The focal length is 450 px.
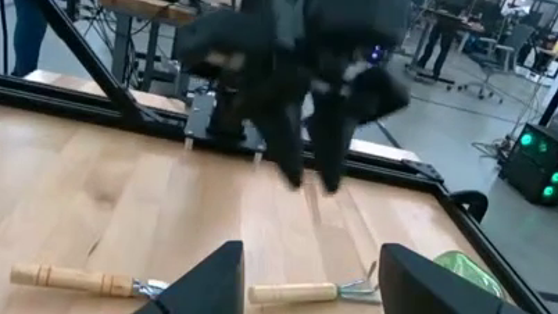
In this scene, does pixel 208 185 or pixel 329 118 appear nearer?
pixel 329 118

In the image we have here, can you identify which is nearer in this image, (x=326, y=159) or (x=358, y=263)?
(x=326, y=159)

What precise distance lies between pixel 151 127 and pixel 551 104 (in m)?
3.82

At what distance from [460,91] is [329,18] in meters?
5.40

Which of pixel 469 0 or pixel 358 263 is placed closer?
pixel 358 263

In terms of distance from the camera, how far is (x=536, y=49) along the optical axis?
4.78 m

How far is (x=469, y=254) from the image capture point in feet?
1.97

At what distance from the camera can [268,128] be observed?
1.046 ft

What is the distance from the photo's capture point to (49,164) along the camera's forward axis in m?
0.53

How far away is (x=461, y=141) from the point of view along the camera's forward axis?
14.398 feet

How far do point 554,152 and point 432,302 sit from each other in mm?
3772

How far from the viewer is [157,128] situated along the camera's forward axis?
669mm

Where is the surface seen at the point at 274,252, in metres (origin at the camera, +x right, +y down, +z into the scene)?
(-0.005, 0.105, 0.490)

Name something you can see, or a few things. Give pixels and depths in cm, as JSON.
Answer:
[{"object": "hand fork", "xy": [299, 295], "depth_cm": 41.6}]

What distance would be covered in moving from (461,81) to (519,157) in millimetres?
1951

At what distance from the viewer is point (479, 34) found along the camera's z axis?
496.1 centimetres

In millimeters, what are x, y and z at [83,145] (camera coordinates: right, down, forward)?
(-257, -15, 592)

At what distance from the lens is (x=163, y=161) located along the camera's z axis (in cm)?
60.9
